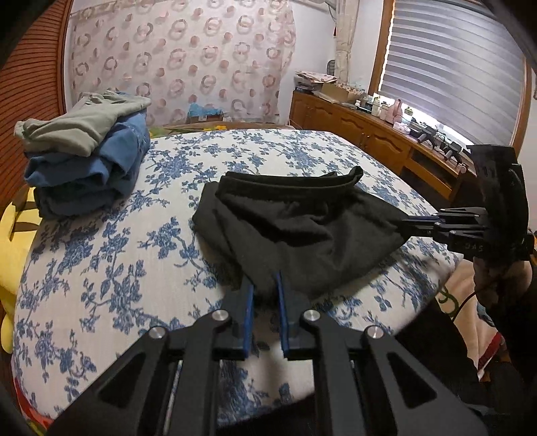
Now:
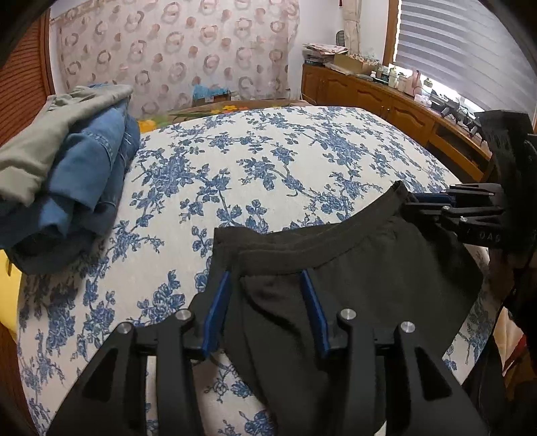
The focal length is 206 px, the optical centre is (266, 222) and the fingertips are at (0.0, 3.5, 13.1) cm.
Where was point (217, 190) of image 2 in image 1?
[208, 177]
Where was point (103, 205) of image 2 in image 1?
[129, 176]
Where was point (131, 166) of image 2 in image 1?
[144, 159]
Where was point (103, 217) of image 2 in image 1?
[128, 183]
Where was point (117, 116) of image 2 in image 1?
[142, 119]
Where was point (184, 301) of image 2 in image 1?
[180, 232]
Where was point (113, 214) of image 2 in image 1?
[133, 185]
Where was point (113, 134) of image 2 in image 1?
[140, 131]
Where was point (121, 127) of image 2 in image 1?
[144, 128]
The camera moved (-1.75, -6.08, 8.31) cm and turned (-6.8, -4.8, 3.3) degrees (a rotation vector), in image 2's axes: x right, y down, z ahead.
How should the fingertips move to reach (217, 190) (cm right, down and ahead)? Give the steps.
In image 1: (208, 177)
Lens distortion: too large to triangulate
Estimated depth ~ 19.0 cm
Right of the camera = (x - centre x) * depth / focal length = (217 - 266) * 19.0 / 206 = -4.5 cm
Down from the camera = (y - centre y) * depth / focal length = (190 - 222) * 19.0 / 206 = -3.0 cm
Offset = (right, down, depth) - fingertips = (-4.5, -3.0, 19.0) - (0.0, 3.5, 13.1) = (-4.5, -6.5, 5.9) cm
Between the fingers? no
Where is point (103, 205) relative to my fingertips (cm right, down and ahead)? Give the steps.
In image 1: (129, 176)
Lens distortion: too large to triangulate
Estimated depth ~ 14.0 cm
Right of the camera ~ -14.5 cm
Down from the camera ~ -1.5 cm
Offset = (right, down, depth) - fingertips = (-14.5, -1.5, 14.0) - (0.0, 3.5, 13.1) = (-14.5, -5.0, 0.9) cm
Between the fingers? no
